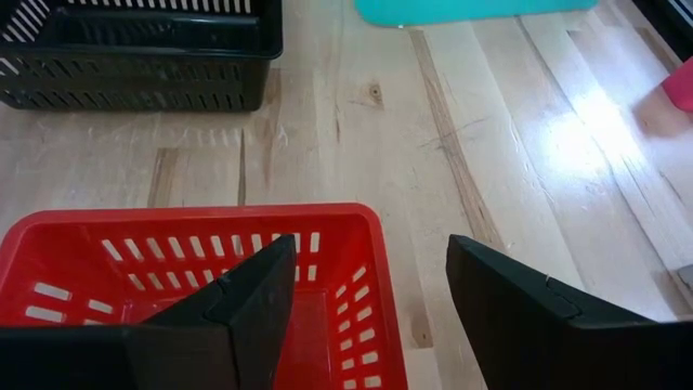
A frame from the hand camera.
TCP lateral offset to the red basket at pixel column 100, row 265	left 10 cm
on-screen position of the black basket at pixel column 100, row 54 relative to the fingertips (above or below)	above
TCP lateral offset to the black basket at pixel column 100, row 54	left 12 cm
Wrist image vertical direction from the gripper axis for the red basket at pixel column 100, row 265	down
